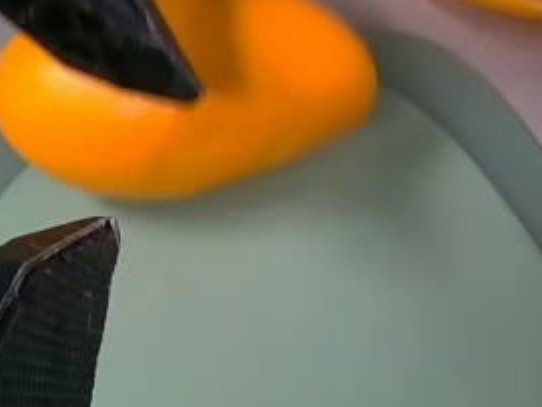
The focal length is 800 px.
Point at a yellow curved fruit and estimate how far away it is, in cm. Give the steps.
Pixel: (286, 73)
Endpoints: (15, 146), (354, 33)
Apparent span = √((354 − 15)² + (146 − 33)²) = 357 px
Real span ≈ 10.1 cm
Distance = focal length × real span ÷ apparent span = 800 × 10.1 ÷ 357 = 22.6 cm
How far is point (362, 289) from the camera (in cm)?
22.5
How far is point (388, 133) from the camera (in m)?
0.254
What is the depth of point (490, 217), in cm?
23.1
